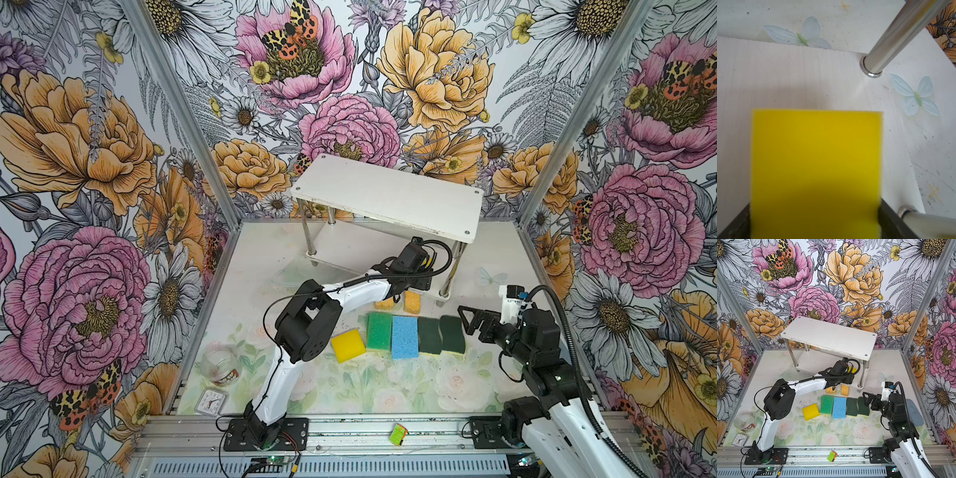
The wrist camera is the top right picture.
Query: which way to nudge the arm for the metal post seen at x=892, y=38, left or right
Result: Right
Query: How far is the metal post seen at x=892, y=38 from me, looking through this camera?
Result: Approx. 0.130 m
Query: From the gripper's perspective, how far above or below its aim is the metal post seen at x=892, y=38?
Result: Up 0.092 m
